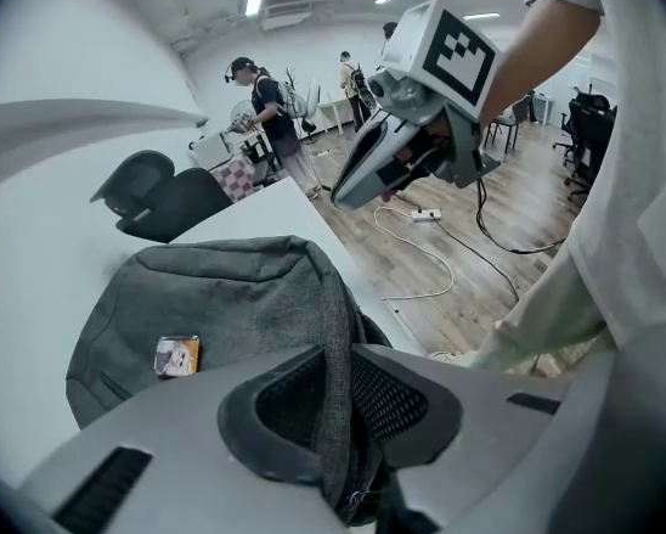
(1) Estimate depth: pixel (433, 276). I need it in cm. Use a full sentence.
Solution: The range from the camera to pixel (433, 276) is 100.2 centimeters.
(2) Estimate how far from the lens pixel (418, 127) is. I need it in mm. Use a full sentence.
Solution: Looking through the camera, pixel (418, 127) is about 104 millimeters away.
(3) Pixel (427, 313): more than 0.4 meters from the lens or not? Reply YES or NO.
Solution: YES
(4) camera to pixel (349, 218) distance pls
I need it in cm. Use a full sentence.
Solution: Pixel (349, 218) lies at roughly 155.2 centimeters from the camera.
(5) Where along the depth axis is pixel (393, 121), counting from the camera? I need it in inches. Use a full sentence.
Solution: In this image, the depth of pixel (393, 121) is roughly 5.0 inches.
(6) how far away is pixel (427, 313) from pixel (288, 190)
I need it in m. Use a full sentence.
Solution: distance from pixel (288, 190) to pixel (427, 313) is roughly 0.871 meters
